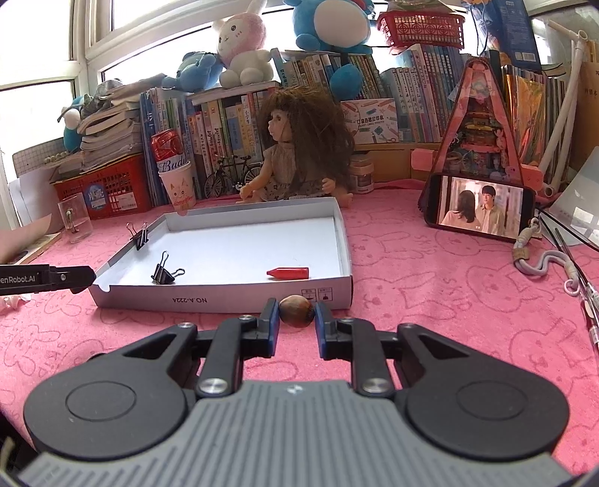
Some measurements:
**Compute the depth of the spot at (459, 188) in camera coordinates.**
Its depth is about 0.343 m.

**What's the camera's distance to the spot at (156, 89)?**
Maybe 0.531 m.

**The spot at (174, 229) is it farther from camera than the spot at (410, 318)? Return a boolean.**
true

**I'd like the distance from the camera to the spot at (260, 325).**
I'd say 0.101 m.

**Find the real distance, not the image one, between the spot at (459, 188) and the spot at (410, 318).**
Close to 0.230 m.

